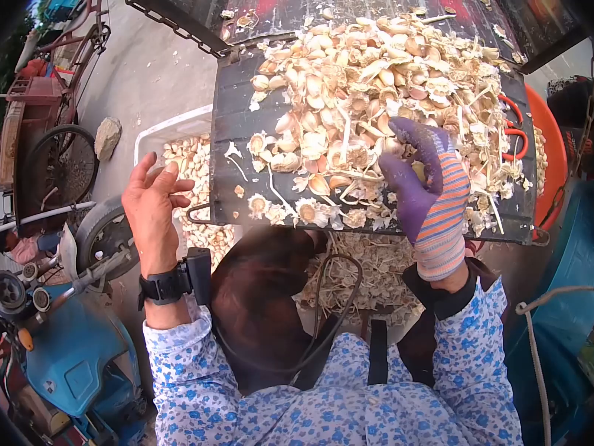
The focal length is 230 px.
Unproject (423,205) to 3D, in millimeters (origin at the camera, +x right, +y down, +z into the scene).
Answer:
(100, -14, 160)

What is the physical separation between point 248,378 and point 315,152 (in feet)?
1.296

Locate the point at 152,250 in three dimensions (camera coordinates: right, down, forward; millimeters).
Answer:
(-151, 28, 202)

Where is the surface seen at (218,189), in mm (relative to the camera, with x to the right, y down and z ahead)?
(-122, -52, 339)

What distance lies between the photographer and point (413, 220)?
0.171 metres

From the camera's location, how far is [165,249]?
0.216 meters

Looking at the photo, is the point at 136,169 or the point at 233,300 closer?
the point at 136,169

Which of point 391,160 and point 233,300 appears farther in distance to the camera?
point 233,300

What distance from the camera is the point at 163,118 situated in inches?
33.04

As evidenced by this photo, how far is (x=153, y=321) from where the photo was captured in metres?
0.209

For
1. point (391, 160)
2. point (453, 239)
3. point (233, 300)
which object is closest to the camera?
point (453, 239)

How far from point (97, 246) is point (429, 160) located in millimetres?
1023

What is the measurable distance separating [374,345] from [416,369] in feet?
0.305

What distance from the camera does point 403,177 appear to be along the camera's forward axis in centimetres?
17.9

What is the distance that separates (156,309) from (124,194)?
136 millimetres

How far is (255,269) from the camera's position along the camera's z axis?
1.068 ft

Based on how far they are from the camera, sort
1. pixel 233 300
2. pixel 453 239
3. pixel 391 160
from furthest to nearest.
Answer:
1. pixel 233 300
2. pixel 391 160
3. pixel 453 239

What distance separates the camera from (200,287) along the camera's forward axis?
9.99 inches

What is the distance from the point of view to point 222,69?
12.13 inches

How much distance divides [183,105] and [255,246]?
810 millimetres

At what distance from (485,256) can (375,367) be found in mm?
622

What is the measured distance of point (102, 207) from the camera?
554 millimetres
